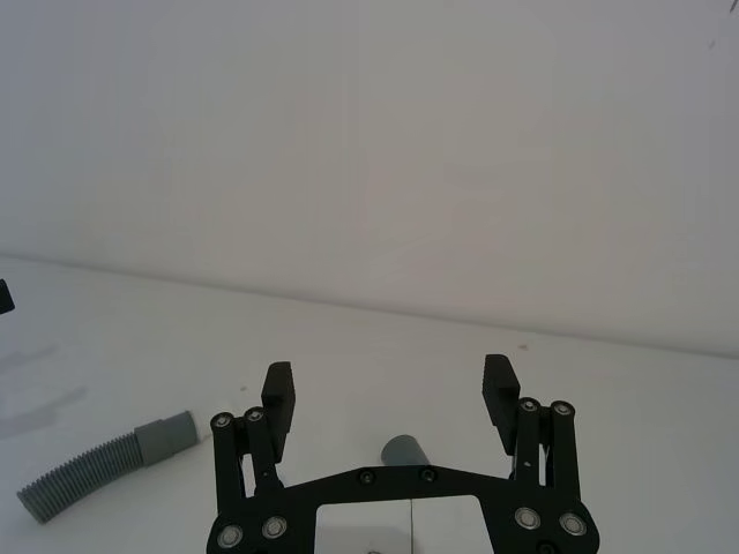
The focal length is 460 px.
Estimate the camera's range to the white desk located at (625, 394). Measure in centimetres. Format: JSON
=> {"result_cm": 39.4}
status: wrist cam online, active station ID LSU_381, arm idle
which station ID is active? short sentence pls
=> The active station ID is LSU_381.
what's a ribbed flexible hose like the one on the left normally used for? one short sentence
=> It's normally used to carry water or air.
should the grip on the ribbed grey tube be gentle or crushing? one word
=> Gentle
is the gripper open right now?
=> Yes, it's open.
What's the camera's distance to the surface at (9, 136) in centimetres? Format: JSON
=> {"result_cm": 52.1}
